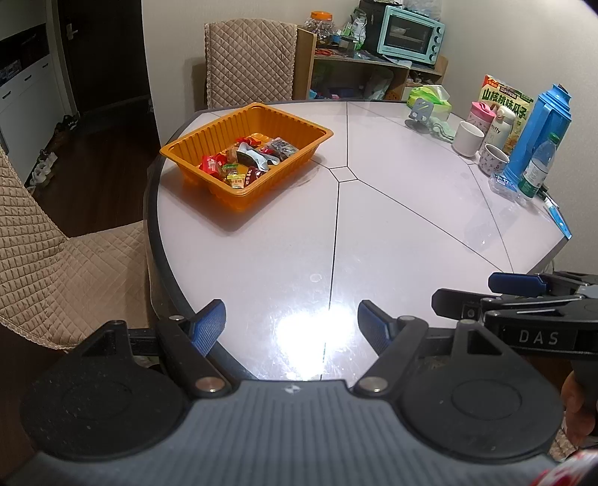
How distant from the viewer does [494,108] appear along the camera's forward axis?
0.67 m

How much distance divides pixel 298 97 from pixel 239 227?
3.549ft

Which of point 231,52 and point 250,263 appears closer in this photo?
point 250,263

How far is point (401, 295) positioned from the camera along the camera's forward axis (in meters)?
0.38

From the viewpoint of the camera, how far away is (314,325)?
34.6cm

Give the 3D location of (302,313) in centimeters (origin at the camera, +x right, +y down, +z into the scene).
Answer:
(1.4, 10.1, 35.6)

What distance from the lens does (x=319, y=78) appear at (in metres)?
1.50

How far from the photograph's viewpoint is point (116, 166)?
5.478ft

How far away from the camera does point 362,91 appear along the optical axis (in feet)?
5.11

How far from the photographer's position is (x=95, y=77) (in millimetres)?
2029

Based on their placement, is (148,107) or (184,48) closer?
(184,48)

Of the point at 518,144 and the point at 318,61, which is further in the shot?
the point at 318,61

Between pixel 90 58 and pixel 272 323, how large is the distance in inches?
125.94

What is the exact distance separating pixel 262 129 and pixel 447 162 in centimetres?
49.9

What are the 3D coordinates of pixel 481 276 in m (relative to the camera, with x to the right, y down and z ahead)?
(0.343, 0.073, 0.417)

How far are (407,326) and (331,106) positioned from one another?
0.82 metres

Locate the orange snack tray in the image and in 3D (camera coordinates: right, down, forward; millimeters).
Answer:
(247,153), at (-89, -163, 529)

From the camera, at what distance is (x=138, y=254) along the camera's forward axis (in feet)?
2.48
